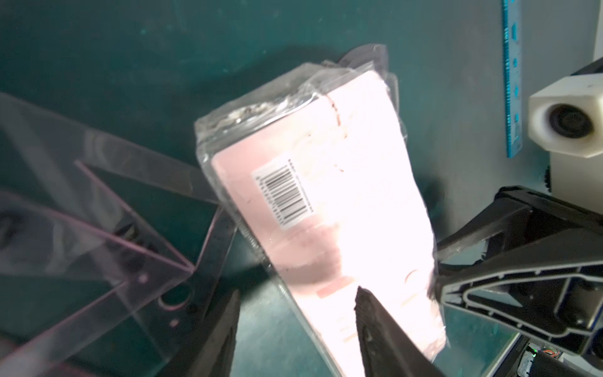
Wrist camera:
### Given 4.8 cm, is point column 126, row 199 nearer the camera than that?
No

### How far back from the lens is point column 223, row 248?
I'd estimate 9.0 cm.

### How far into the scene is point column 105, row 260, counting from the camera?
The camera is 7.1 cm from point column 105, row 260.

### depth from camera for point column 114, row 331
Its depth is about 7.5 cm.

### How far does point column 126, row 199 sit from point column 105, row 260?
Around 2.0 cm, point to point.

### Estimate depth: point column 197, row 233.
8.4 cm from the camera.

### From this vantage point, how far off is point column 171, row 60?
Point column 171, row 60 sits about 7.4 cm away.

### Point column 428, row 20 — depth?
13.7 cm, roughly.

